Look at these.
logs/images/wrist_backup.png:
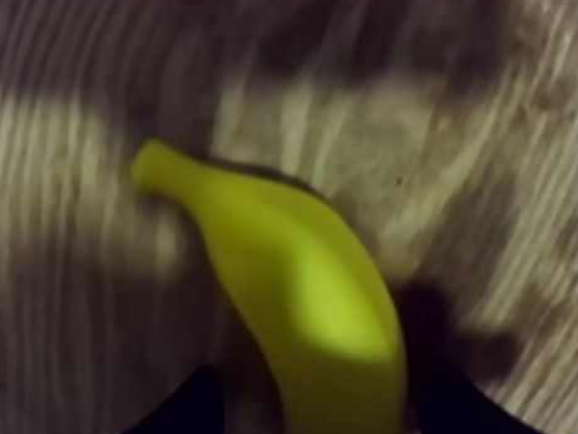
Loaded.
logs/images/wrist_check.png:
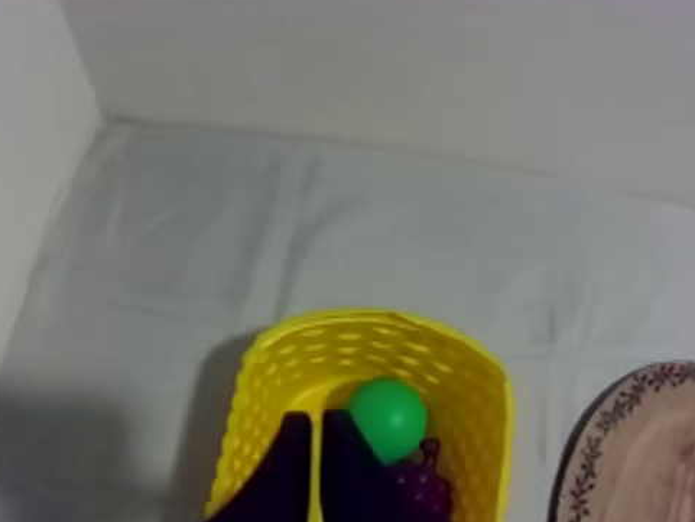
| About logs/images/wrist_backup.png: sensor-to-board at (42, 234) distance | 13.3 centimeters |
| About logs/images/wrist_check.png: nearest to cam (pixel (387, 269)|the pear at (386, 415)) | The pear at (386, 415) |
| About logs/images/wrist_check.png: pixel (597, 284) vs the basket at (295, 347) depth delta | 13.8 centimeters |
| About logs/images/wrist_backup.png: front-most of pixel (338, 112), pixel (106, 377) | Pixel (338, 112) |
